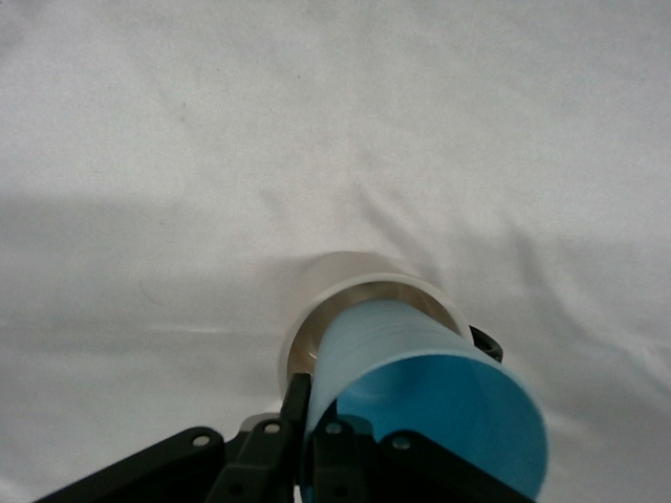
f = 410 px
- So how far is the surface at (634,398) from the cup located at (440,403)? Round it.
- approx 23 cm
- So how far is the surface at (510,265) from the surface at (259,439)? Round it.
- approx 22 cm
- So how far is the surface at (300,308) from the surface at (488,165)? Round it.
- approx 15 cm
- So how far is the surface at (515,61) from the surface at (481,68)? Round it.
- approx 2 cm
